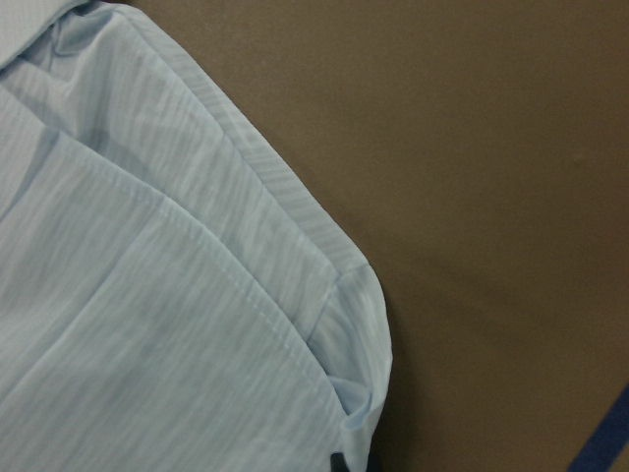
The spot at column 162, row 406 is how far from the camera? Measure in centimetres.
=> 16.8 cm.
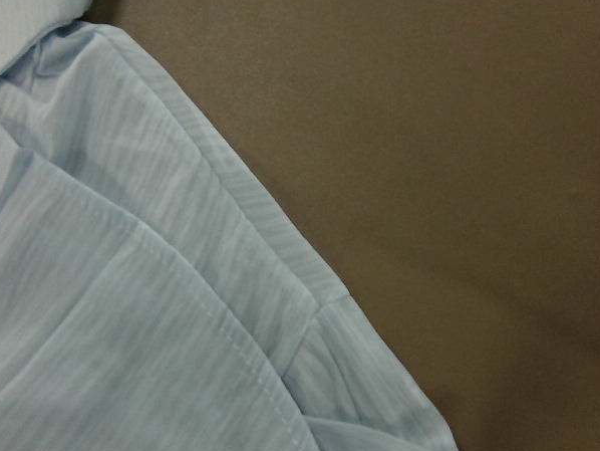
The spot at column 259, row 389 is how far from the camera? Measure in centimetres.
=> 15.6 cm.
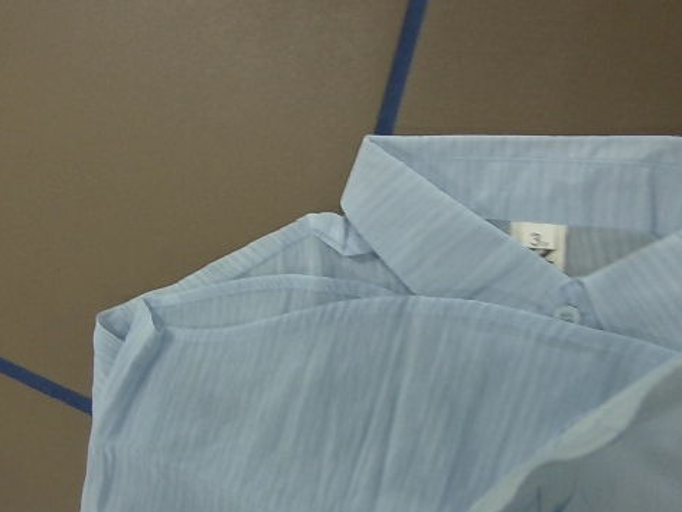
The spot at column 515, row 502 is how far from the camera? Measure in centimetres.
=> 22.5 cm.
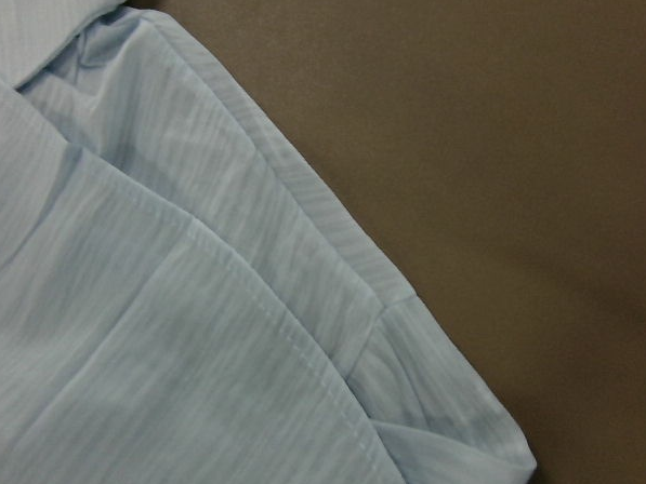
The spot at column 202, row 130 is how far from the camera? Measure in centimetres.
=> 18.8 cm.
